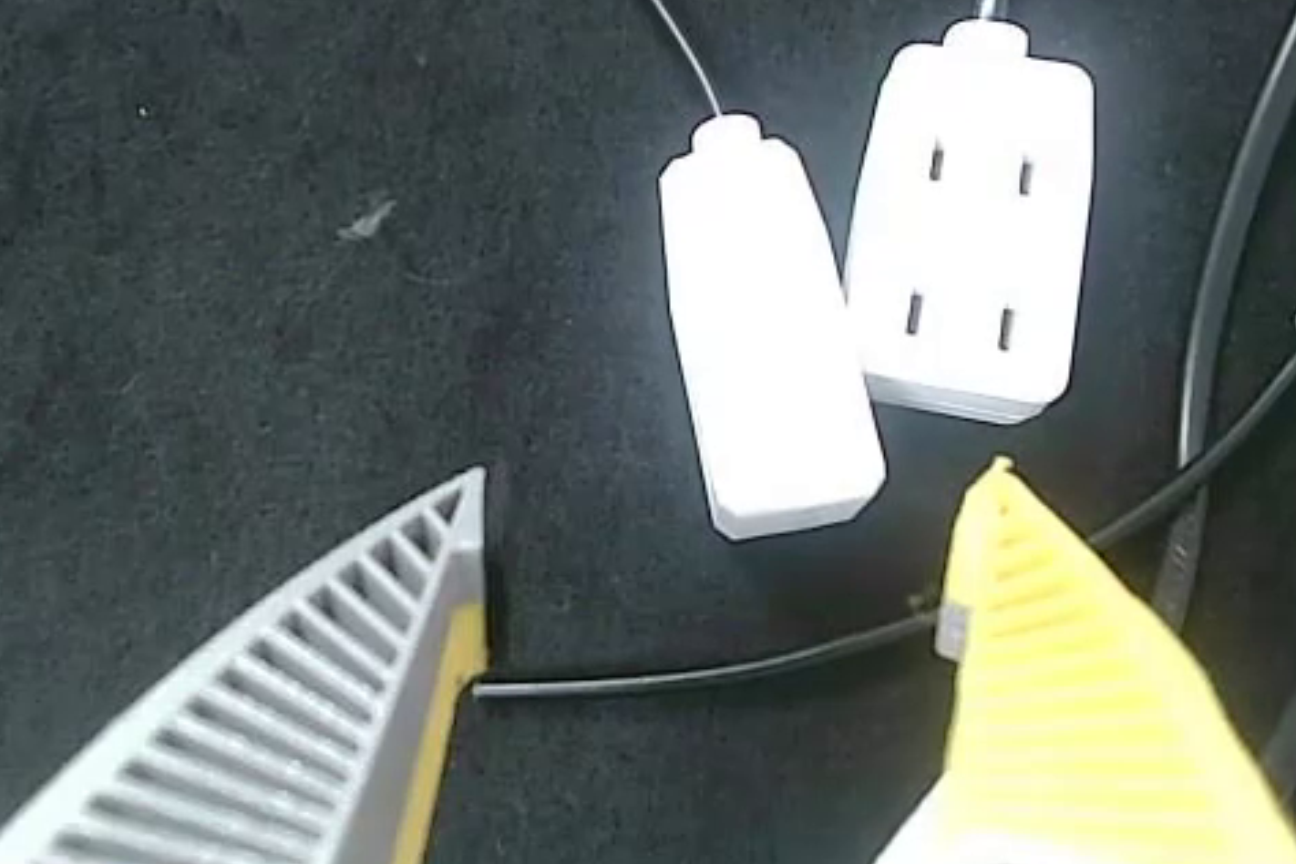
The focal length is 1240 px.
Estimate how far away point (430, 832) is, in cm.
16.4
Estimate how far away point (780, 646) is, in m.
0.17
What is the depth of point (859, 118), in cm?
18.3
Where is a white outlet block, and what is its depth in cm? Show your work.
Location: (972, 200)
Endpoints: (947, 410), (994, 22)
Span in pixels = √((994 - 947)² + (410 - 22)²) = 391 px
Physical span ≈ 5.5 cm
Depth = focal length · physical span / span in pixels = 1240 · 5.5 / 391 = 17.4 cm
